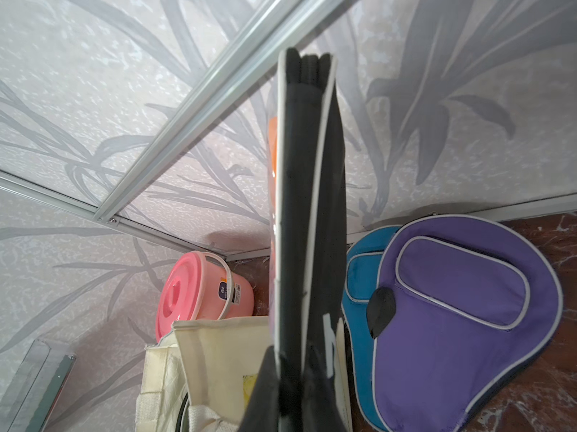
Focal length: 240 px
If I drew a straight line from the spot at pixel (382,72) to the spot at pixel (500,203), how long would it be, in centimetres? 29.5 cm or so.
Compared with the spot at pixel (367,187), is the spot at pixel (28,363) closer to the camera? No.
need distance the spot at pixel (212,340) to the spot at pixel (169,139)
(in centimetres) The distance is about 23.6 cm.
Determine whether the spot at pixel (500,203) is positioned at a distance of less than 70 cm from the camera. Yes.
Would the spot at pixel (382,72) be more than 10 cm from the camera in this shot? Yes.
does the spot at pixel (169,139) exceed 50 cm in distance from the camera No.
